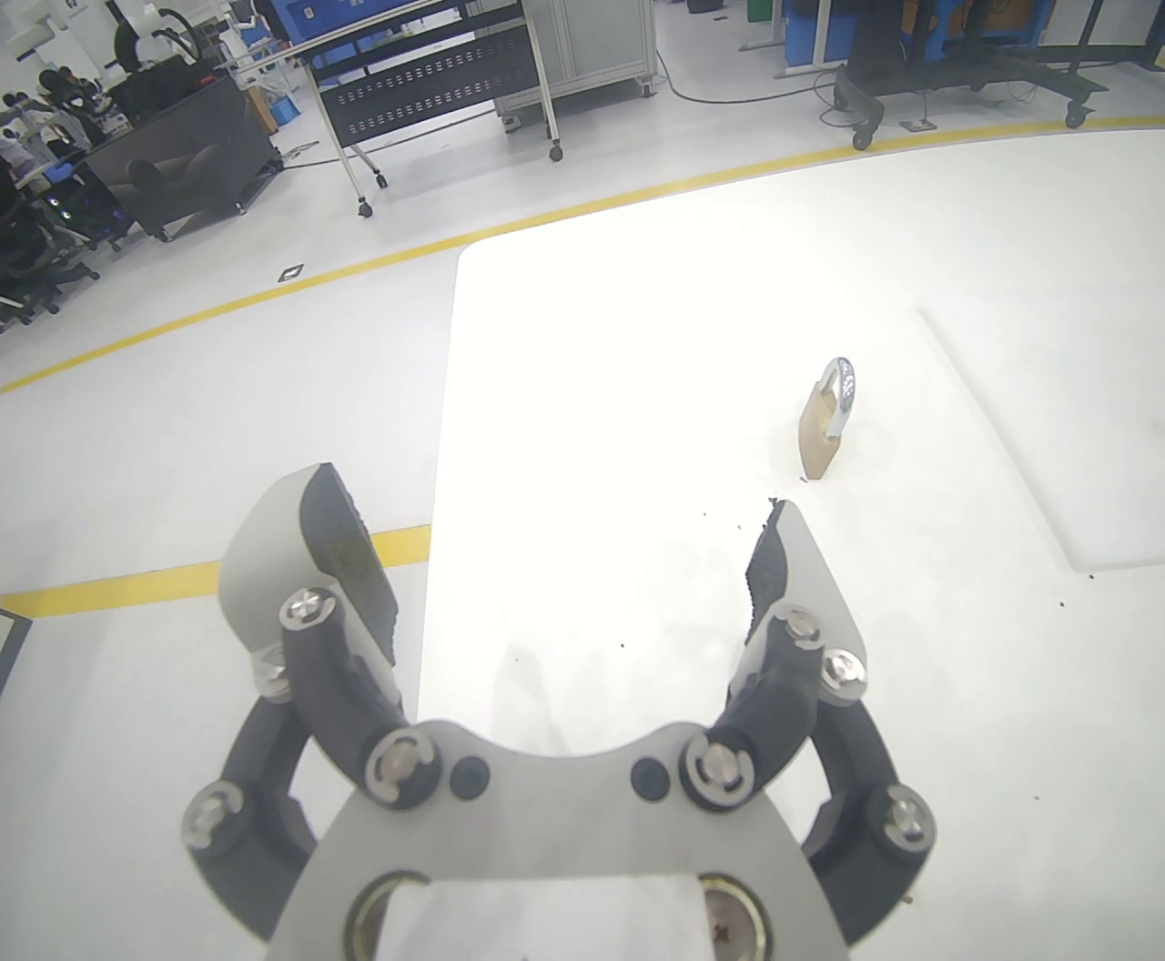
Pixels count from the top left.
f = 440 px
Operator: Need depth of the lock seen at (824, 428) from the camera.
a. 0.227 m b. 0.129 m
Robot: a.
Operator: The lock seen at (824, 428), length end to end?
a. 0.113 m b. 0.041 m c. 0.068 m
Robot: c.
